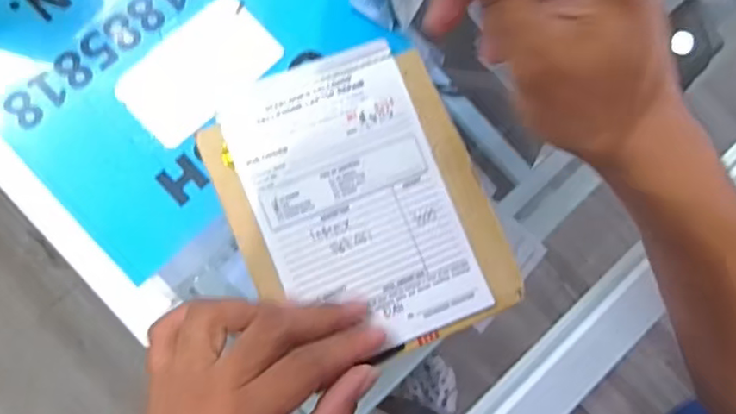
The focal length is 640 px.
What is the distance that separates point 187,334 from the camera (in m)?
0.31

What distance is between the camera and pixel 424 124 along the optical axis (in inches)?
14.47

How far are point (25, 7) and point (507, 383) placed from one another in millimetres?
346

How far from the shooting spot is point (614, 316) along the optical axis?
0.37 m

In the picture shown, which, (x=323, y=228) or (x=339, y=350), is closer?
(x=339, y=350)

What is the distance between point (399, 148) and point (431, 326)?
10.1 cm

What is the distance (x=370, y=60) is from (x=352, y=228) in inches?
3.84

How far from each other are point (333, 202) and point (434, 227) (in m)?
0.06

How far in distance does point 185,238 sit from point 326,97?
0.11m

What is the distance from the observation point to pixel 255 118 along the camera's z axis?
0.36 meters

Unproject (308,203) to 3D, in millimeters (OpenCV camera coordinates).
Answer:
(-33, -2, 356)

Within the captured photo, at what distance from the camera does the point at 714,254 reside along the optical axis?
0.944ft

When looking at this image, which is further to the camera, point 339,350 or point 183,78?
point 183,78

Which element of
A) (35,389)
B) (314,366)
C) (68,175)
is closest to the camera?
(314,366)

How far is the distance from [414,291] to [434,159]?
0.248 feet

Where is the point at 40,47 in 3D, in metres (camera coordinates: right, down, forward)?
(-0.181, -0.088, 0.357)

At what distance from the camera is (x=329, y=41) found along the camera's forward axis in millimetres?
377

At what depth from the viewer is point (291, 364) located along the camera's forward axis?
306mm

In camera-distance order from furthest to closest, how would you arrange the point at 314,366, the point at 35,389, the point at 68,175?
the point at 35,389 → the point at 68,175 → the point at 314,366

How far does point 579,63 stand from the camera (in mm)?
249

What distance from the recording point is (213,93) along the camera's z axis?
36.3 centimetres

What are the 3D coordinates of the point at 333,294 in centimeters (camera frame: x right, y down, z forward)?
(-1.9, 4.8, 35.3)

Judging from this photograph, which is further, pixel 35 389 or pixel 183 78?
pixel 35 389
